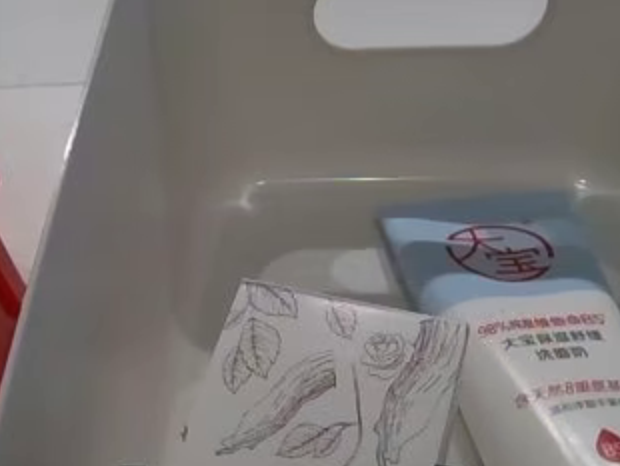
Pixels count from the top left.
Give me the range from the camera to pixel 23,101. -> About 39.3 centimeters.
Give me the range from the camera to pixel 5,143. -> About 37.7 centimeters.
Give me the range from the camera to pixel 611,219. -> About 32.3 centimeters.
